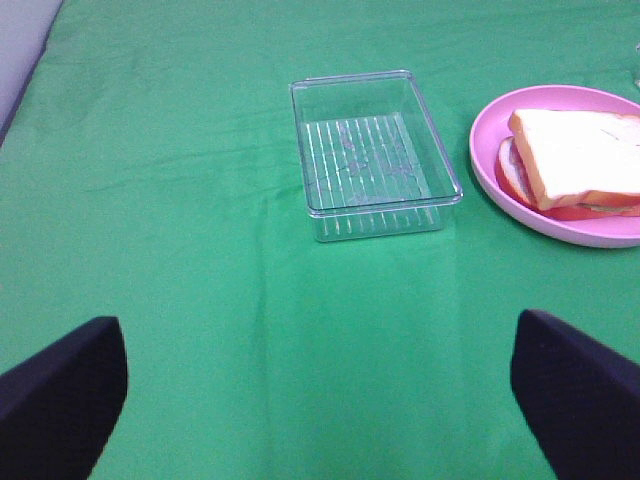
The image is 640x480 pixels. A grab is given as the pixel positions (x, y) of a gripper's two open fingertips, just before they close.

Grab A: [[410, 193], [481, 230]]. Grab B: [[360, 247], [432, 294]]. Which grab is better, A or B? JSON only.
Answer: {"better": "A", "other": "misses"}

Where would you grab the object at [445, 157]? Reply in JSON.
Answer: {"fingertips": [[399, 154], [447, 132]]}

